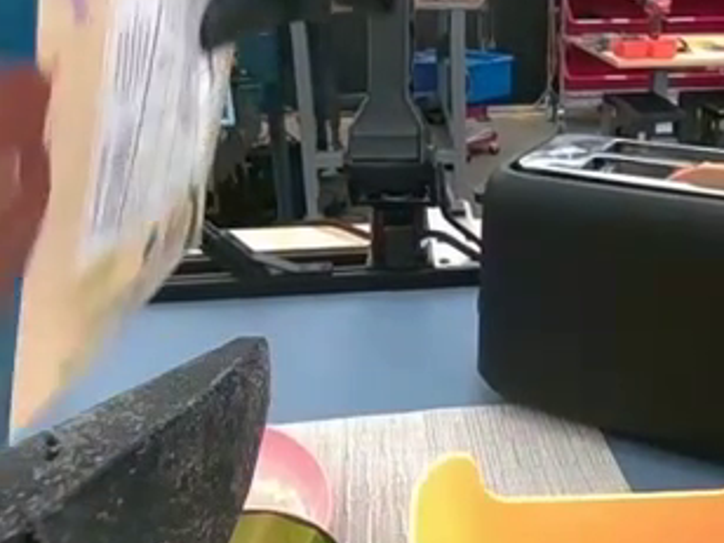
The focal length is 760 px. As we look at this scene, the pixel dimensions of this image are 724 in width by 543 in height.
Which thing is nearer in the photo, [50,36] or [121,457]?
[121,457]

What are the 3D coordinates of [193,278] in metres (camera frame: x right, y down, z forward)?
(-0.152, 0.006, 0.734)

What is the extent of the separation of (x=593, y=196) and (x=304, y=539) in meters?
0.251

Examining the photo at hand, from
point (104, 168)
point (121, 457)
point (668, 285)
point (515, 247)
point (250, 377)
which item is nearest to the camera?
point (121, 457)

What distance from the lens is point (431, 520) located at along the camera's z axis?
0.354 meters

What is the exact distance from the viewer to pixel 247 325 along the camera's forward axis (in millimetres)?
677

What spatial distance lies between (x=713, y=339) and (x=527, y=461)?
0.453 ft

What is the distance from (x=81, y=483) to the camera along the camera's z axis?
70mm

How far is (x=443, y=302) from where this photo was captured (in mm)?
679

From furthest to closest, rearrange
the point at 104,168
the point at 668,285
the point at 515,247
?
1. the point at 515,247
2. the point at 668,285
3. the point at 104,168

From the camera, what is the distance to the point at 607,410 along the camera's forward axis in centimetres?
48.2

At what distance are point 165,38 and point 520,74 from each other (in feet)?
12.222

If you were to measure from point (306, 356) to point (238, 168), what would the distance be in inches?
96.61

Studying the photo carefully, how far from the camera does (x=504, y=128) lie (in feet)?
12.690

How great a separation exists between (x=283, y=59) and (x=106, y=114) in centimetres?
265.9

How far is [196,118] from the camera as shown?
0.285m

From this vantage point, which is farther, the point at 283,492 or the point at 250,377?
the point at 283,492

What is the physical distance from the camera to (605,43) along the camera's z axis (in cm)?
291.3

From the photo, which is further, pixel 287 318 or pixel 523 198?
pixel 287 318

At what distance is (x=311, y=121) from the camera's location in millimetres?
2884

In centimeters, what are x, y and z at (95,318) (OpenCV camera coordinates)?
(-8.0, 1.4, 24.6)

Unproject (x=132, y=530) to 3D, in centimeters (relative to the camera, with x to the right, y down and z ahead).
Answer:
(-2.1, 2.5, 7.7)

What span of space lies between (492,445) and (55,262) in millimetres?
345
